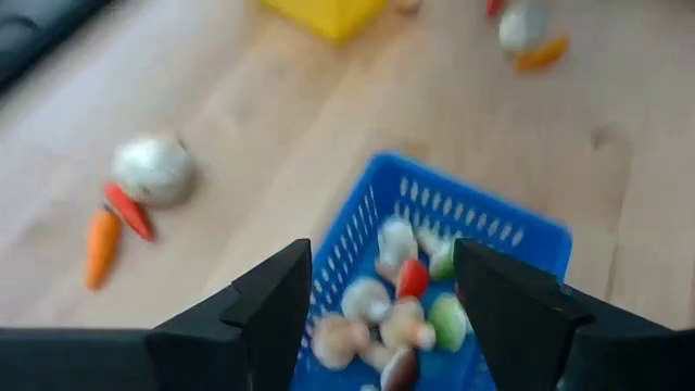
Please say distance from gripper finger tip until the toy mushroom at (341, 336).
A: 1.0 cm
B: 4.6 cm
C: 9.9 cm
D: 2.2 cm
C
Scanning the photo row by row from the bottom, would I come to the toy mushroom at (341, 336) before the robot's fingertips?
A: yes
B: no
A
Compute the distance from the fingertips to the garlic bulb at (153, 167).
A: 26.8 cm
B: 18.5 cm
B
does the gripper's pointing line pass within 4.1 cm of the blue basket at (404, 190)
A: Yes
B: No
A
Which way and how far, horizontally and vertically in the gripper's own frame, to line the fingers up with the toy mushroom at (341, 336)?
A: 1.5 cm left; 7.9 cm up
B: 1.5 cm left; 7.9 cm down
B
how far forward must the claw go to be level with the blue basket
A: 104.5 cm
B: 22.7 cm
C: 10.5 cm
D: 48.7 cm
C
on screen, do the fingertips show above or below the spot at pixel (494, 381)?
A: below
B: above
B
